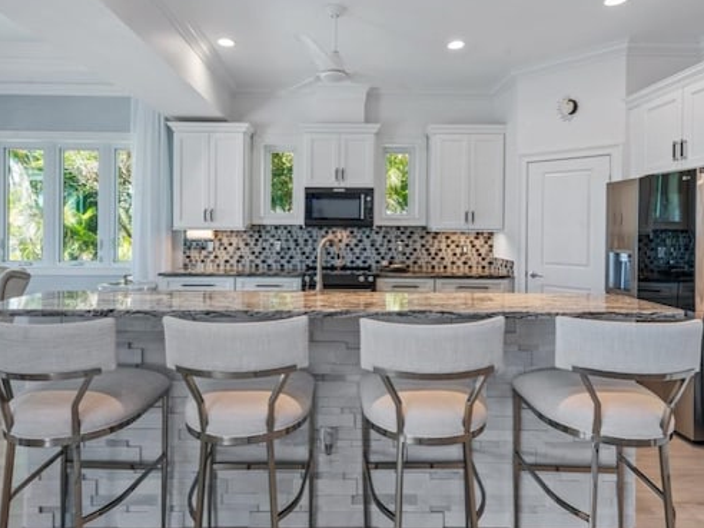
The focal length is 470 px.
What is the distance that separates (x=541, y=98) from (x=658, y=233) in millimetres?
1701

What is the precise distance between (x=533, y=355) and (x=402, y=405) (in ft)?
2.71

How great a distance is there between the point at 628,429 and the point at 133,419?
1.80 meters

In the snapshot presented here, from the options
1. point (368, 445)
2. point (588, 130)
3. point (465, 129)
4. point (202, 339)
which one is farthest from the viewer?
point (465, 129)

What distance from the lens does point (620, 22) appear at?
11.0ft

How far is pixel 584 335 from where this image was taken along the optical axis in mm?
1691

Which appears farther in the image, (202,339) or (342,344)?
(342,344)

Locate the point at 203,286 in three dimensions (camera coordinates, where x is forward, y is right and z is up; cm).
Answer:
(457, -145, -22)

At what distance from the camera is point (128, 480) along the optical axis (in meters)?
2.16

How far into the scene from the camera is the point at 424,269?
513 centimetres

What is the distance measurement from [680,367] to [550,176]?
284 centimetres

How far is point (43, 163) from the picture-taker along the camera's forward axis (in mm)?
4918

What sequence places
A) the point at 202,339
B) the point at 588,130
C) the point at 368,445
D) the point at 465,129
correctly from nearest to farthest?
the point at 202,339, the point at 368,445, the point at 588,130, the point at 465,129

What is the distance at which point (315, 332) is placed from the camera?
217cm

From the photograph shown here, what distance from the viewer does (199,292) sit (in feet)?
7.87

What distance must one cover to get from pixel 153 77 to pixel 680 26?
3912mm

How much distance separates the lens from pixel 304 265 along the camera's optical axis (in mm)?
5103

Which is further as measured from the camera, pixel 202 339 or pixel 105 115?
pixel 105 115

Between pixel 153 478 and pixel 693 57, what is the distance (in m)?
4.77

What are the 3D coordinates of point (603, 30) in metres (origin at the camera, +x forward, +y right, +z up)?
(3.49, 1.88, 1.76)

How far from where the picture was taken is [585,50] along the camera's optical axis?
151 inches

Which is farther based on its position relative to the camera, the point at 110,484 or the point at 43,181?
the point at 43,181

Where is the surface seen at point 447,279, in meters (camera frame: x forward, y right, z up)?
(4.60, 0.92, -0.14)
